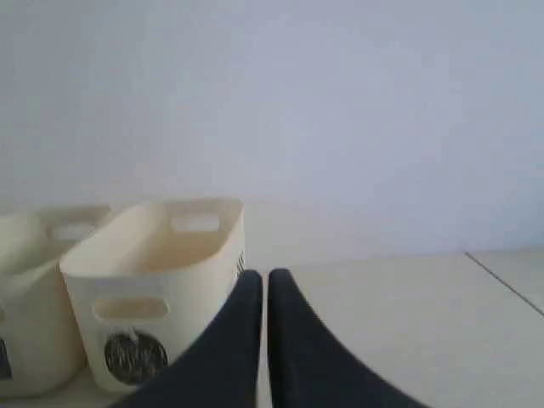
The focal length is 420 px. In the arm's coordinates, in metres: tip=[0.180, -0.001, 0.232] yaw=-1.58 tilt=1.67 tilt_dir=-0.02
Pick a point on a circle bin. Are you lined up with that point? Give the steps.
Circle bin: at (156, 280)
Spot straight below the gripper: below the picture
Gap right in the picture ≈ -0.119 m
Gap up in the picture ≈ 0.264 m
Picture right, in the arm's axes = (cos(yaw), sin(yaw)) = (cos(-1.58), sin(-1.58)) = (-0.009, -1.000)
Picture up, in the arm's axes = (-sin(yaw), cos(yaw)) = (1.000, -0.009)
Move = gap right × picture right + gap up × picture up = -0.119 × (-0.009, -1.000) + 0.264 × (1.000, -0.009) = (0.265, 0.117) m
New position = tip + move = (0.180, -0.001) + (0.265, 0.117) = (0.445, 0.116) m
Length of the move = √(0.265² + 0.117²) = 0.290 m
Lined up (within 0.02 m)? 0.290 ≥ 0.02, so no
